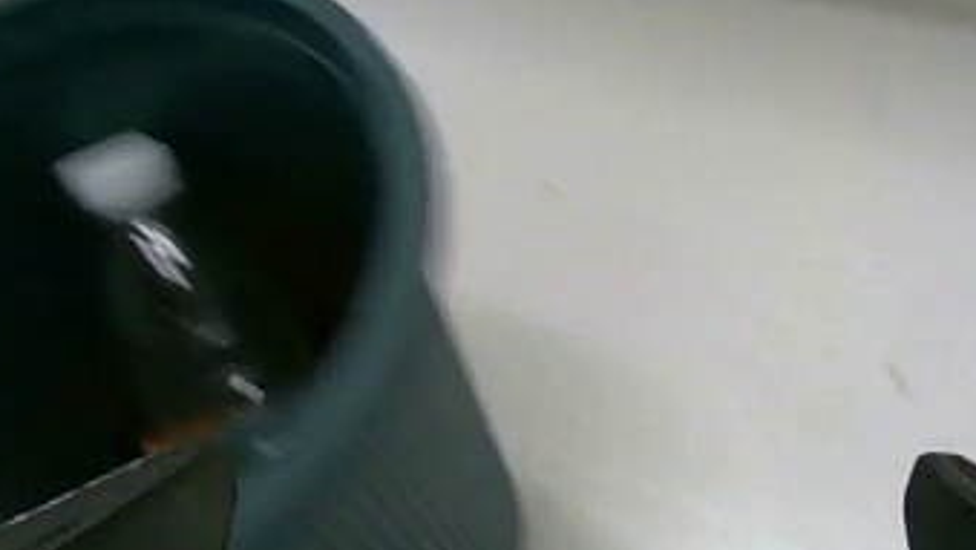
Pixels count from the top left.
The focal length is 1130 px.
1. Need the left-right offset of the bottle @ (182, 289) wrt the fingertips.
It's 15.2 centimetres left.
2. The bottle @ (182, 289): still ahead of the fingertips after they advance 9 centimetres in the direction they face?
Yes.
